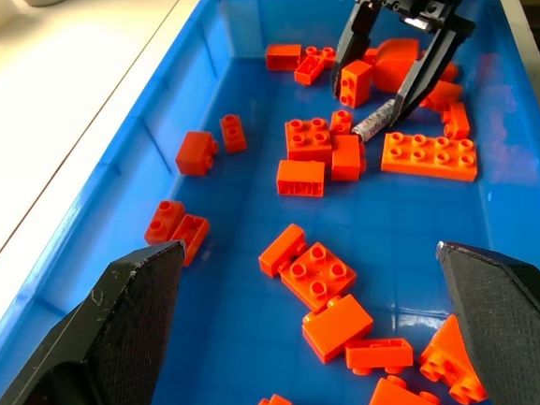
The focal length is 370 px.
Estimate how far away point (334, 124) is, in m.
0.263
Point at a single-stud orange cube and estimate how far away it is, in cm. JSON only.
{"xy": [329, 326], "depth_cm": 17.9}
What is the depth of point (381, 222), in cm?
22.6
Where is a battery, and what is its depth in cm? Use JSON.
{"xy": [377, 121], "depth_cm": 25.9}
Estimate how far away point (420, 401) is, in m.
0.155
